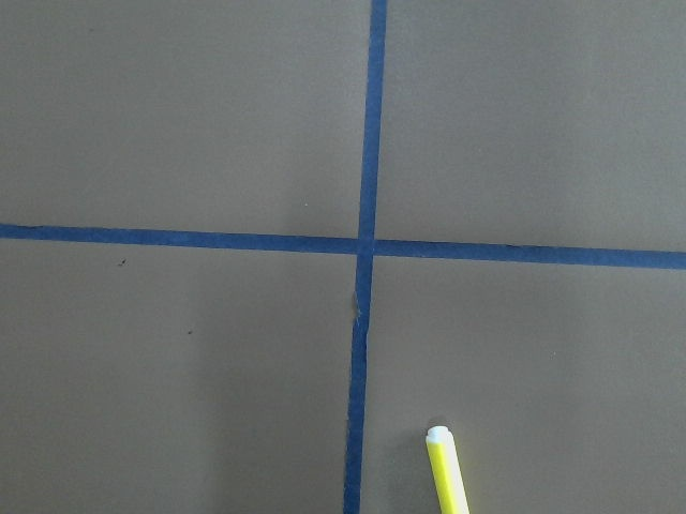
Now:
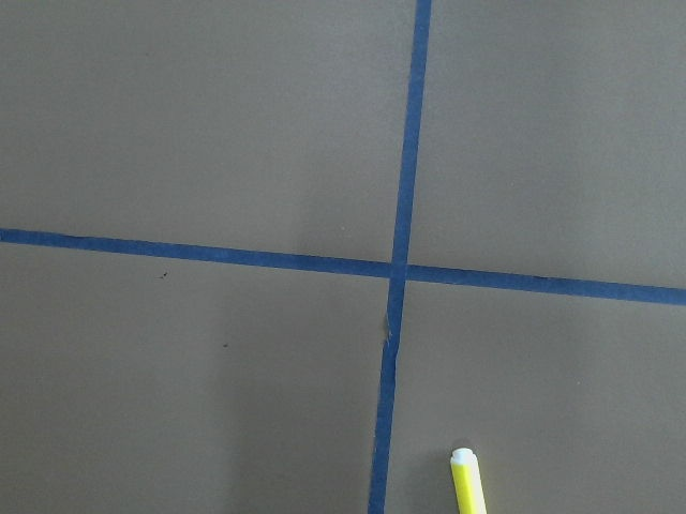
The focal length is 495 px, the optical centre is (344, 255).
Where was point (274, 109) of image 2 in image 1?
[229, 82]
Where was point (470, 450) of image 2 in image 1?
[445, 427]
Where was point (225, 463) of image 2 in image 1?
[196, 453]
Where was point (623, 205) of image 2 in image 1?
[597, 166]
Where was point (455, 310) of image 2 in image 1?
[425, 284]
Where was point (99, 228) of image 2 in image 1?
[52, 216]
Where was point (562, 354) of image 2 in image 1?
[537, 325]
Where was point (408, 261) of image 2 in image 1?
[375, 236]
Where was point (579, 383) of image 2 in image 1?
[556, 354]
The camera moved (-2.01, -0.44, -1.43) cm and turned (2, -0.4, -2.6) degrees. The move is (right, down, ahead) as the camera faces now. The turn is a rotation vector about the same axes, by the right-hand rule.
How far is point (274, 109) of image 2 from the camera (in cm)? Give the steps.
Match in image 1: (229, 82)
Lens distortion: small
With the camera's turn undone = (229, 82) rotated by (-2, 0.4, 2.6) degrees = (241, 97)
Shift in x = 241 - 274 = -33 px
Pixels from centre = 241 - 344 = -103 px
Depth = (focal length * move right - pixels from centre * move ahead) / shift = (495 * (-2.01) - (-103) * (-1.43)) / (-33) = (-994.95 - 147.29) / (-33) = -1142.24 / (-33) = 34.6 cm
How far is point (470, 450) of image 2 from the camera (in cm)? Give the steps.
Match in image 1: (445, 427)
Lens distortion: small
With the camera's turn undone = (445, 427) rotated by (-2, 0.4, 2.6) degrees = (442, 451)
Shift in x = 442 - 470 = -28 px
Pixels from centre = 442 - 344 = 98 px
Depth = (focal length * move right - pixels from centre * move ahead) / shift = (495 * (-2.01) - 98 * (-1.43)) / (-28) = (-994.95 - (-140.14)) / (-28) = -854.81 / (-28) = 30.5 cm
